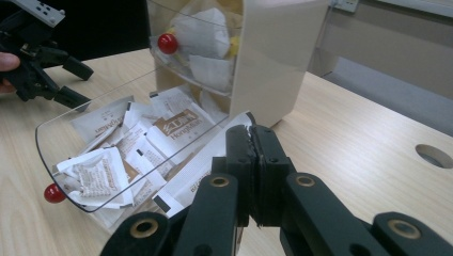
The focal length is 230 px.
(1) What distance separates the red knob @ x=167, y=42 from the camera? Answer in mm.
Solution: roughly 197 millimeters
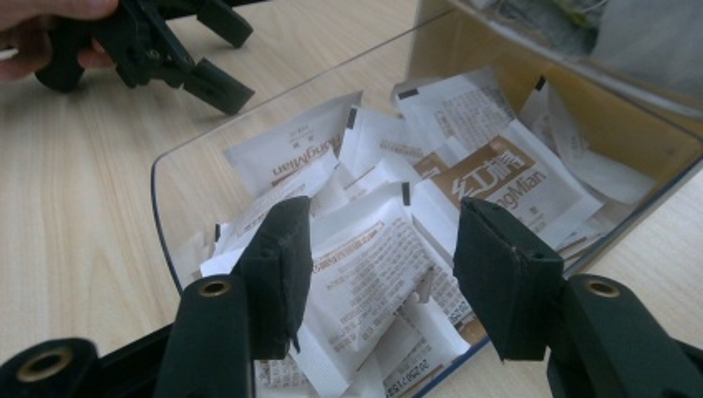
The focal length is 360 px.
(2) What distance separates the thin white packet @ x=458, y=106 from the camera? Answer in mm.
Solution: roughly 166 millimeters
